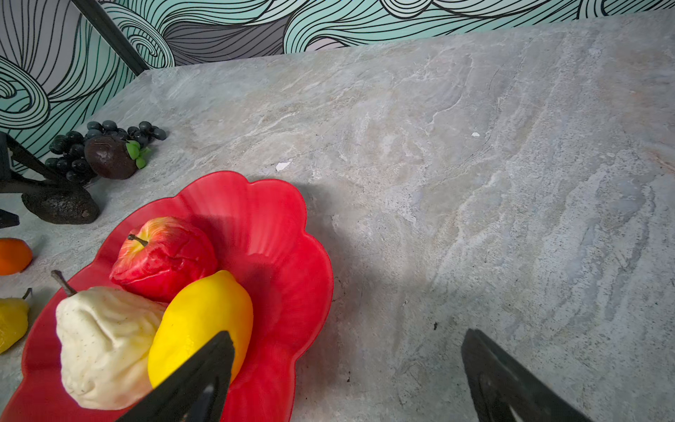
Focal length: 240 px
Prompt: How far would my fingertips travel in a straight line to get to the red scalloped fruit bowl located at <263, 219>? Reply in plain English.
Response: Measured from the fingertips, the red scalloped fruit bowl located at <263, 219> is 176 millimetres away.

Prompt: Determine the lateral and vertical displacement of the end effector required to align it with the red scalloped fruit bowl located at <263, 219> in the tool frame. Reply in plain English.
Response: To line the gripper up with the red scalloped fruit bowl located at <263, 219> in its own frame, it should move 83 millimetres left and 32 millimetres down.

